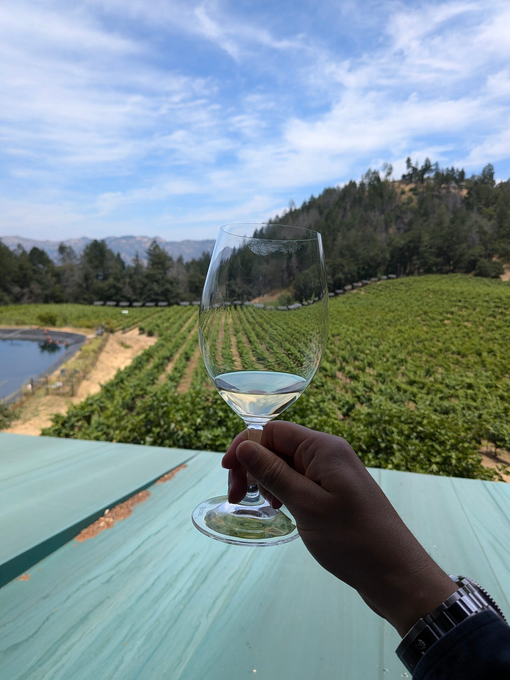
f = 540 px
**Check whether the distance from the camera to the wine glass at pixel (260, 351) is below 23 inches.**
yes

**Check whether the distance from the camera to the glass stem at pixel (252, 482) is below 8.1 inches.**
no

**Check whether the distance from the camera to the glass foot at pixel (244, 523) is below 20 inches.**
yes

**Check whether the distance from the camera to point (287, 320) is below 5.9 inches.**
no

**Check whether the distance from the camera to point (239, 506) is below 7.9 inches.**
no

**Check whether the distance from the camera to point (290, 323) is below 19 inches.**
yes

